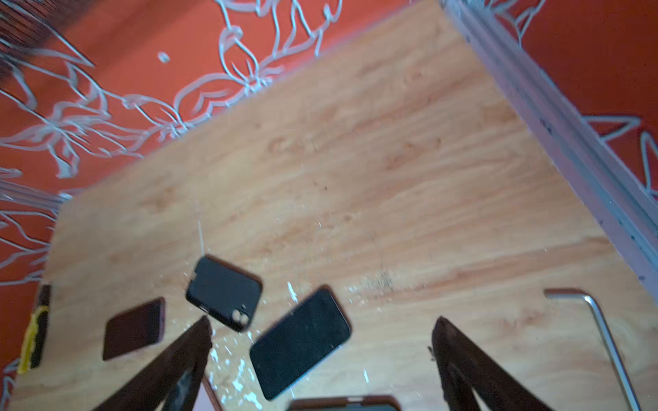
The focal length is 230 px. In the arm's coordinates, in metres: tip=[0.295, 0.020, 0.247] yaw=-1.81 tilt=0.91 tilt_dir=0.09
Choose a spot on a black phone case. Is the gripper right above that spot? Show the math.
Black phone case: at (222, 290)
Going straight down, the gripper lands at: (389, 306)
Gap right in the image: about -0.272 m
Gap up in the image: about 0.023 m
Image right, in the arm's axes = (cos(yaw), sin(yaw)) = (cos(-1.81), sin(-1.81)) = (-0.237, -0.972)
Image up, in the arm's axes = (-sin(yaw), cos(yaw)) = (0.972, -0.237)
Move = gap right * image right + gap up * image up = -0.272 * (-0.237, -0.972) + 0.023 * (0.972, -0.237) = (0.087, 0.259) m
Target = tip + move = (0.295, 0.020) + (0.087, 0.259) = (0.382, 0.279) m
Distance to move = sqrt(0.087^2 + 0.259^2) = 0.273 m
Lined up (within 0.02 m)? 0.273 >= 0.02, so no
